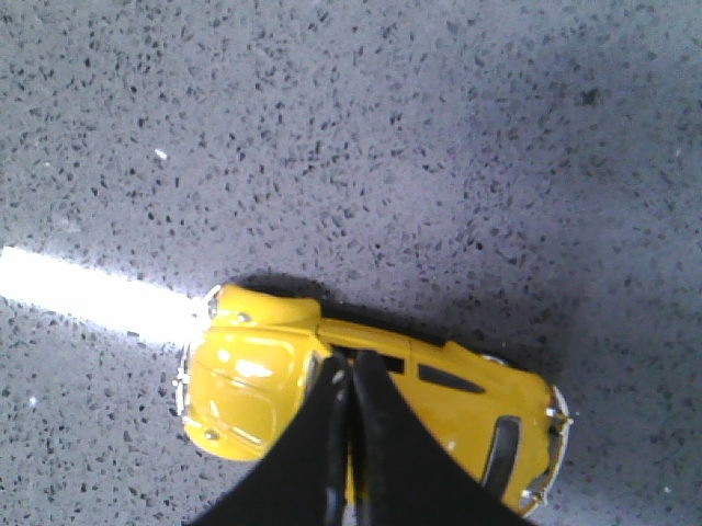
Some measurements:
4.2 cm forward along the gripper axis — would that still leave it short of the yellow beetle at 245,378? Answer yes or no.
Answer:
No.
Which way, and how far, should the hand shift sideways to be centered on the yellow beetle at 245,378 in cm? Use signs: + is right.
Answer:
-3.0
